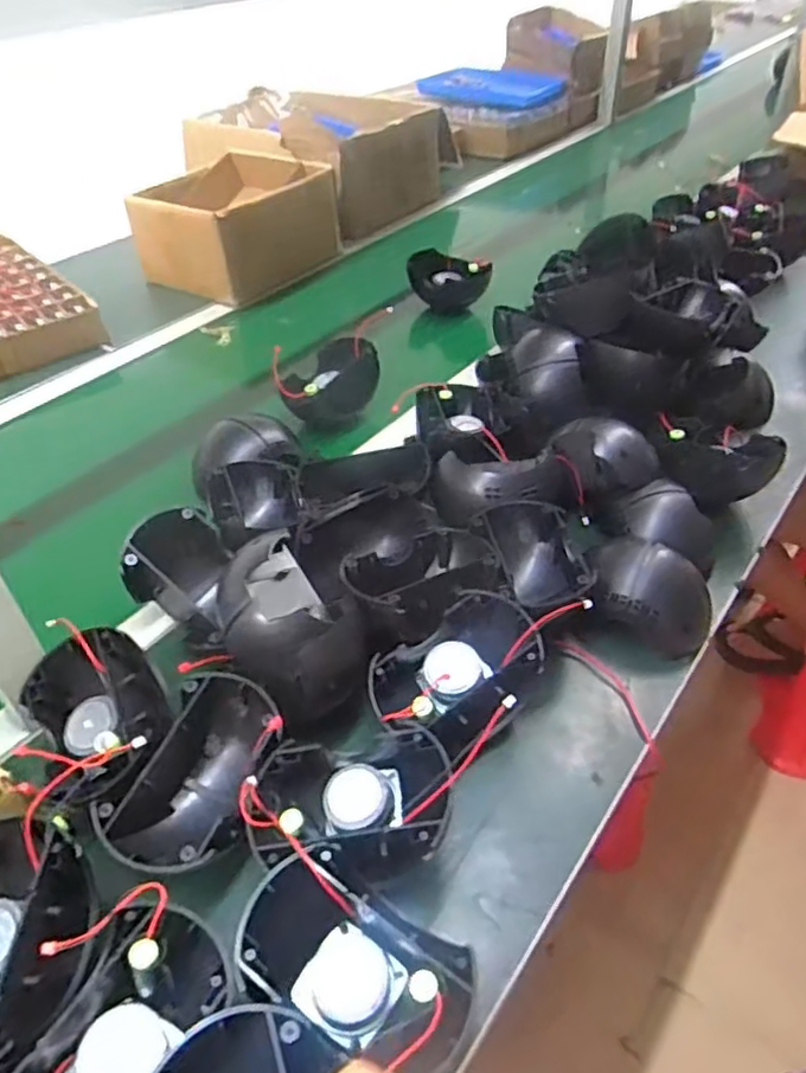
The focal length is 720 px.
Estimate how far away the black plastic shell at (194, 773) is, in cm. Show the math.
Endpoints: (261, 688), (123, 865)
Actual span: about 15.9 cm
Apparent span = sqrt((261 - 123)^2 + (865 - 688)^2) = 224 px
Depth = focal length * actual span / apparent span = 720 * 15.9 / 224 = 51.1 cm
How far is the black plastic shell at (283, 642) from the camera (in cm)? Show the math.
Endpoints: (231, 559), (354, 698)
Actual span: about 14.4 cm
Apparent span = sqrt((354 - 231)^2 + (698 - 559)^2) = 186 px
Depth = focal length * actual span / apparent span = 720 * 14.4 / 186 = 55.7 cm
